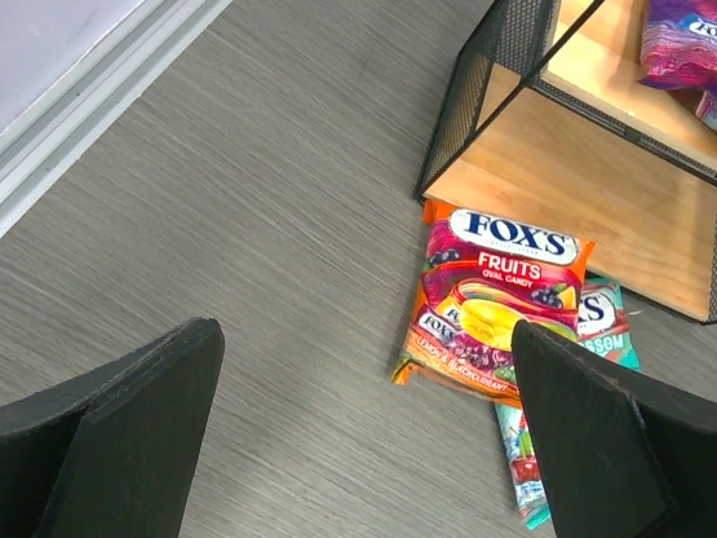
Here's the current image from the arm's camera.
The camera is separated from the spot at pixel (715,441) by 0.061 metres.
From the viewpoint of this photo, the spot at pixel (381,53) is 0.426 metres away.
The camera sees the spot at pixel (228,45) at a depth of 0.390 metres.
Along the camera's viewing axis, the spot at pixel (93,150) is 0.344 metres out.
